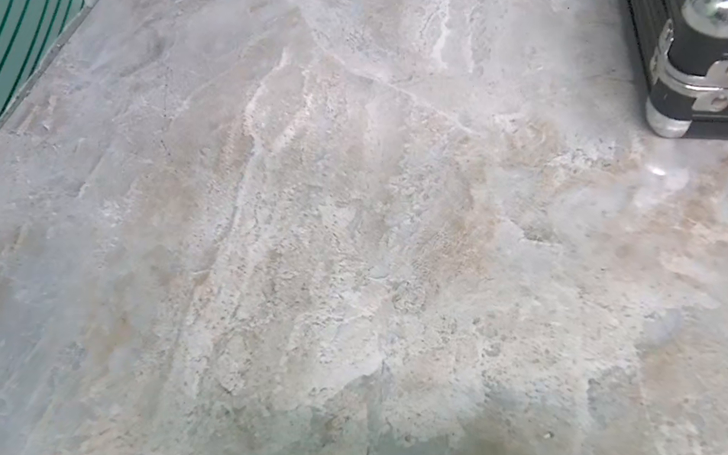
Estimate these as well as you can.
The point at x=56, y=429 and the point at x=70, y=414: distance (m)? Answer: 0.006 meters.
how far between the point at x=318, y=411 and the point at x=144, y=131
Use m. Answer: 0.165 meters.
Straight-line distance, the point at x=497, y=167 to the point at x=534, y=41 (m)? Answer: 0.088 meters.
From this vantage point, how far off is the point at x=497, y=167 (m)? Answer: 0.224 meters.
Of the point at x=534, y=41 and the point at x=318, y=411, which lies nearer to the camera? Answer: The point at x=318, y=411.
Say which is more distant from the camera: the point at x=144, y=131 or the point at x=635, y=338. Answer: The point at x=144, y=131.
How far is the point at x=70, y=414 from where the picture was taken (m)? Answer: 0.186 meters.
